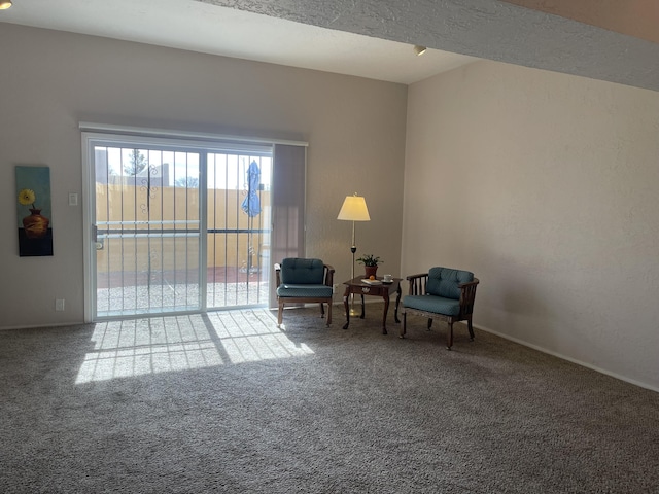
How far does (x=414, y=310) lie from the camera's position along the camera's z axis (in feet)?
15.3

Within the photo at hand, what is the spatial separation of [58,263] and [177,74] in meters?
2.42

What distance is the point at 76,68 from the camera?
4719 mm

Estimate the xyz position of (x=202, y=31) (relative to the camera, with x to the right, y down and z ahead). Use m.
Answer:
(-1.26, -2.13, 4.55)

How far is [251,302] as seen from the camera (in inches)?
232

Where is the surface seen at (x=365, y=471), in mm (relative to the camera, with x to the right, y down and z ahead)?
(186, 1179, 2408)

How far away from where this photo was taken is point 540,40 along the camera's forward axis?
2.10 metres

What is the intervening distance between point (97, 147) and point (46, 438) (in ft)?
10.7

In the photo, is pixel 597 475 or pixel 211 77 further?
pixel 211 77

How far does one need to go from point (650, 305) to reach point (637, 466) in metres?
1.58

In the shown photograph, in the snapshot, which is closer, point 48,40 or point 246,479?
point 246,479

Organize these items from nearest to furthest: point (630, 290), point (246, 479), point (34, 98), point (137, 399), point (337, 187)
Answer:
1. point (246, 479)
2. point (137, 399)
3. point (630, 290)
4. point (34, 98)
5. point (337, 187)

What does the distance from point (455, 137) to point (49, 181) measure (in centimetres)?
453

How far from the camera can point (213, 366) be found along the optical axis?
152 inches

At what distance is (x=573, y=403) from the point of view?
3.33m

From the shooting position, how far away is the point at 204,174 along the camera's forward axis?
5.43 metres

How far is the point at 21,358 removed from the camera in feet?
12.8

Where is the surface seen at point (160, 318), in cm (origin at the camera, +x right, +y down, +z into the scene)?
(-194, 82, 527)

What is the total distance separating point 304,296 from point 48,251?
269 cm

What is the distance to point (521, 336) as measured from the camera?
15.7ft

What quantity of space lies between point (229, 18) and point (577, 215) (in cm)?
364

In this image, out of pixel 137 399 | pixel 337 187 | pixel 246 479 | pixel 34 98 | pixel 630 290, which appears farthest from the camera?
pixel 337 187

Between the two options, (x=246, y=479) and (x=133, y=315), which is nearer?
(x=246, y=479)
